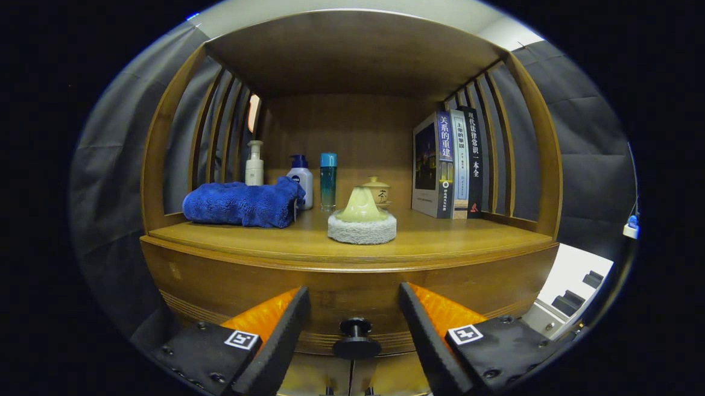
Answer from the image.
How far from the camera would you say the pale pump bottle at x=254, y=164 is? I need it in centimeters. Roughly is fine.
45 centimetres
Based on this photo, what's the distance between the table at x=444, y=236 and point x=461, y=113? I need it in centimeters. Roughly is fine.
31 centimetres
Tell me the distance from the camera to the wooden cabinet at x=214, y=275. I need it in centimeters. Roughly is fine.
14 centimetres
For point x=461, y=113 and the teal tube-shaped bottle at x=328, y=180, which is farther from the camera?
the teal tube-shaped bottle at x=328, y=180
Out of the small lidded ceramic cup at x=377, y=190 and point x=501, y=231, which one is the farther away?
the small lidded ceramic cup at x=377, y=190
Estimate how far point x=456, y=149 lies from the small lidded ceramic cup at x=377, y=190 in the physical scene. I need it in centimeters. Roughly is fine.
21 centimetres
Along the viewing direction, how far away is the drawer at x=353, y=287? I need it in centimeters. Roughly is fine.
14 centimetres
